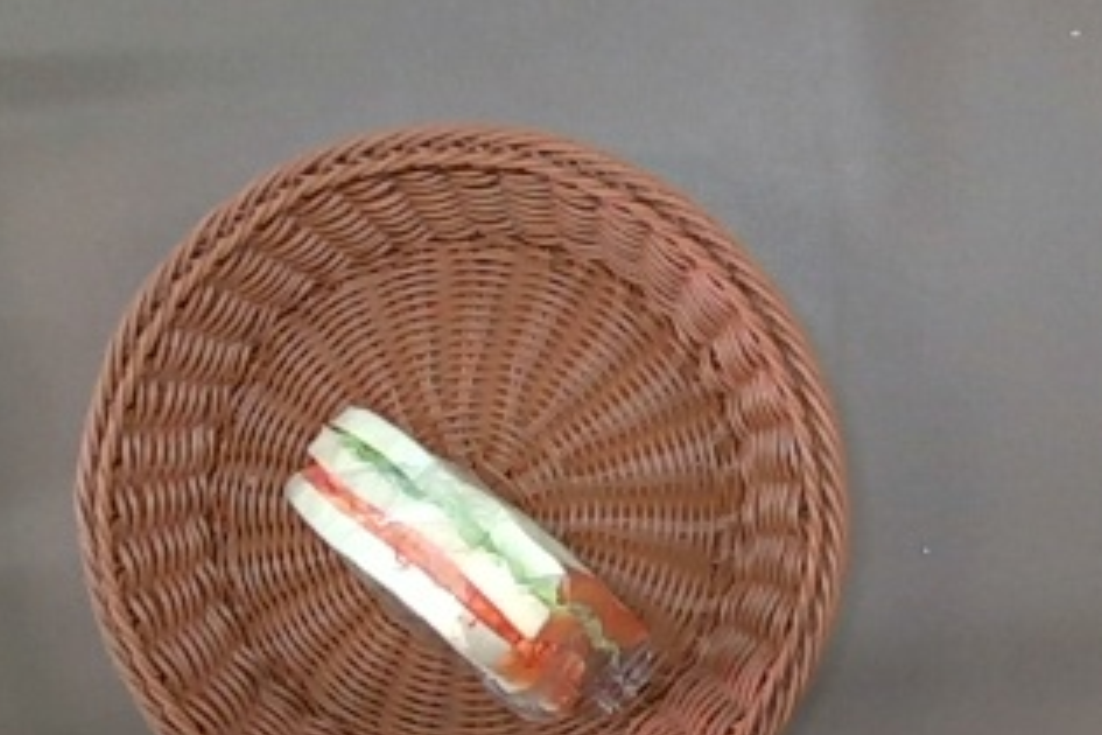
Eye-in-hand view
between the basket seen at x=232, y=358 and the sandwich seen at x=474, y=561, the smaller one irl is the sandwich.
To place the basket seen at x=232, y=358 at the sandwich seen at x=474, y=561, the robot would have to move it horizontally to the right in the image.
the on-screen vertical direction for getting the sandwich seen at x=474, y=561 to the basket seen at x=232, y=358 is up
